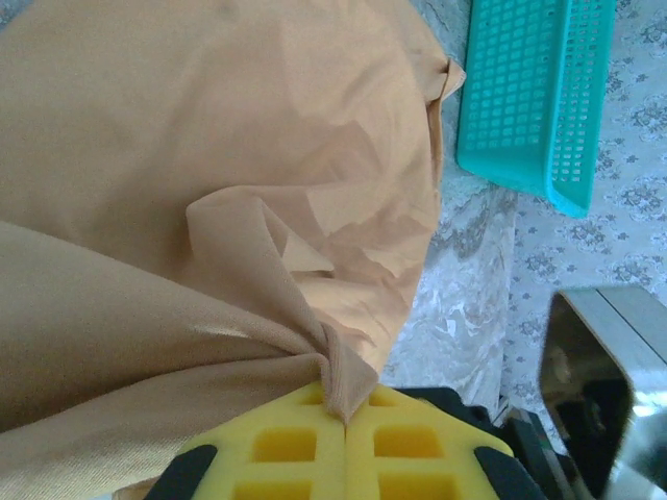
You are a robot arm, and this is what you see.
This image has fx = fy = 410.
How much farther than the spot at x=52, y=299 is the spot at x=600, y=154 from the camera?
About 51.0 centimetres.
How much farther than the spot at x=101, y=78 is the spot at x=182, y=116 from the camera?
About 2.6 centimetres.
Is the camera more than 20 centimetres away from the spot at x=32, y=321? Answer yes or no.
No.
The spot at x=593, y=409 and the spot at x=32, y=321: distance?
About 15.4 centimetres.
